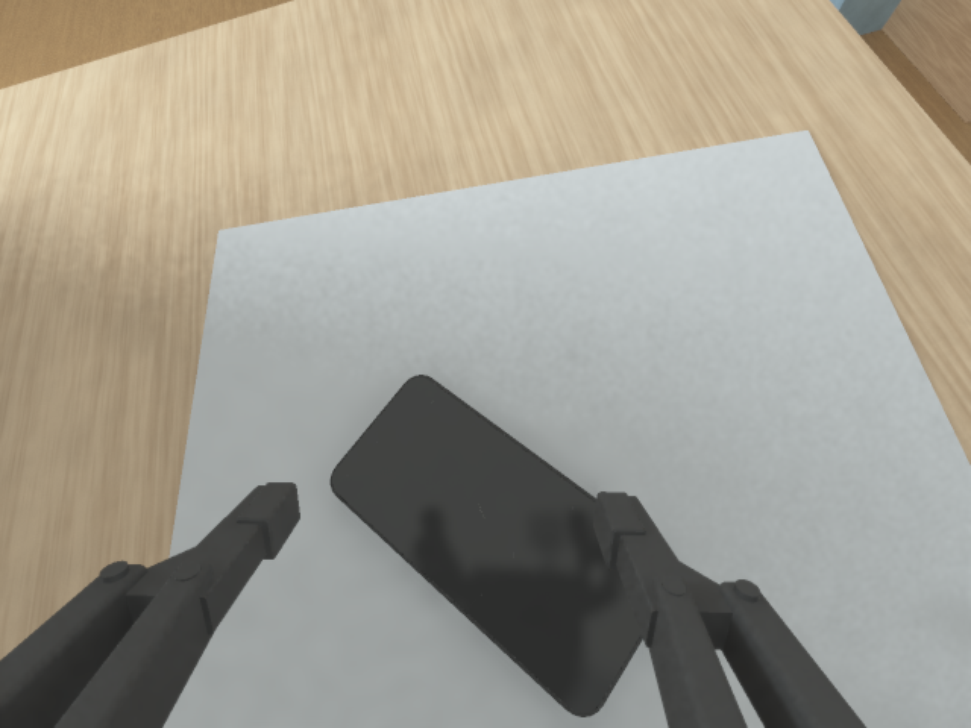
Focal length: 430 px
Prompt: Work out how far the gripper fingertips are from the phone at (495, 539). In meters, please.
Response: Something like 0.081 m.

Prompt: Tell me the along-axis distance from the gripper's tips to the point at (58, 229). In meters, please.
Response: About 0.218 m along the axis.

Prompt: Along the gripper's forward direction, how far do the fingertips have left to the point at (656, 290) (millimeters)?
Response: Roughly 131 mm ahead of the tips.

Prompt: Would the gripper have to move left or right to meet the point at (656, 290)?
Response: From what I can see, right.

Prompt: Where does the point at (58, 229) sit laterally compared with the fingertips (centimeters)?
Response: Just about 29.8 cm to the left.

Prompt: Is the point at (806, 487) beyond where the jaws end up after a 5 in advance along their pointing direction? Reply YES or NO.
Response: NO

